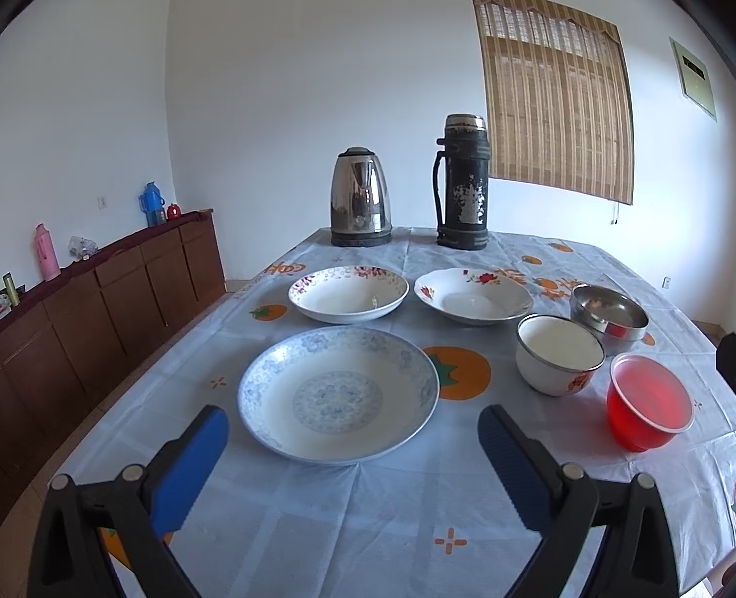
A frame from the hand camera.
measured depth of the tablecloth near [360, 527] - 16 cm
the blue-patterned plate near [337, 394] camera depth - 28 cm
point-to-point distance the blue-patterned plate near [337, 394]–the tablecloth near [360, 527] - 13 cm
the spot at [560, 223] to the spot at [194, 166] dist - 291 cm
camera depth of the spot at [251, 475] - 19 cm
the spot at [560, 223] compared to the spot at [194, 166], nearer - the spot at [560, 223]
